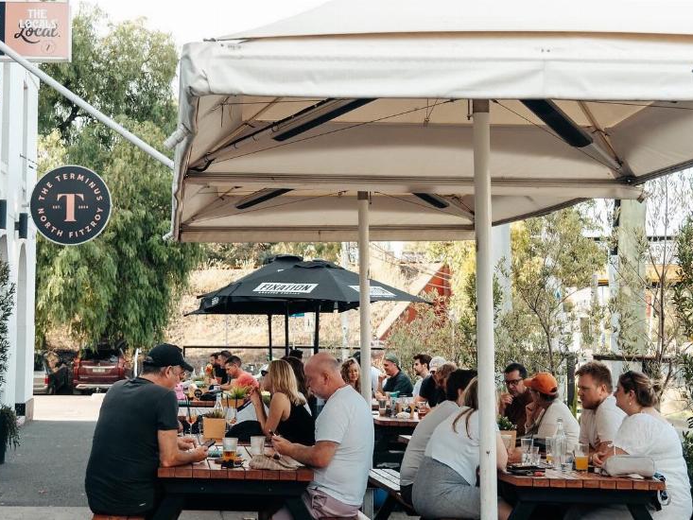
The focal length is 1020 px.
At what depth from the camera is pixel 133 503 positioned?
18.8 ft

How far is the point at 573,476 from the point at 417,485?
3.00 ft

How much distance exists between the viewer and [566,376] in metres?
13.6

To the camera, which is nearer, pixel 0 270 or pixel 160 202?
pixel 0 270

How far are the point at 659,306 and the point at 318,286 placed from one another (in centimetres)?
376

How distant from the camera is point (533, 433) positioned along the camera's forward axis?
7965 millimetres

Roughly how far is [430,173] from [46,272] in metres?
20.9

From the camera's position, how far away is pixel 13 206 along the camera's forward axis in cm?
1757

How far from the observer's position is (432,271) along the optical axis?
136 ft

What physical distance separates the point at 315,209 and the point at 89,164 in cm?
1982

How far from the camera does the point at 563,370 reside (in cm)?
1331

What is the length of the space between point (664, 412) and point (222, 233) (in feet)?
19.1

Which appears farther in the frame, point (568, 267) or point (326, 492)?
point (568, 267)

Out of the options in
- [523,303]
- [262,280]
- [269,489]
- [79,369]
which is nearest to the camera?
[269,489]

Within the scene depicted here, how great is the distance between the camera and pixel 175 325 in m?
43.2

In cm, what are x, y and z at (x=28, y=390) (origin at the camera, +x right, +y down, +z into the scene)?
(-617, 254, 1951)

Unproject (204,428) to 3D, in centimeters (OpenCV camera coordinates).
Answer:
(-99, 118, 709)

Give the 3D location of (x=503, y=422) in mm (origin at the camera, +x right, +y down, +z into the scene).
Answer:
(1061, 1098, 6933)

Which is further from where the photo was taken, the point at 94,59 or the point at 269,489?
the point at 94,59

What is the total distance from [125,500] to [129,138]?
25.0 ft

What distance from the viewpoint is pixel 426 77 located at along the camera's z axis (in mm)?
3781

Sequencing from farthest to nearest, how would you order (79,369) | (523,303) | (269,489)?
(79,369)
(523,303)
(269,489)

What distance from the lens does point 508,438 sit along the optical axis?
21.3ft
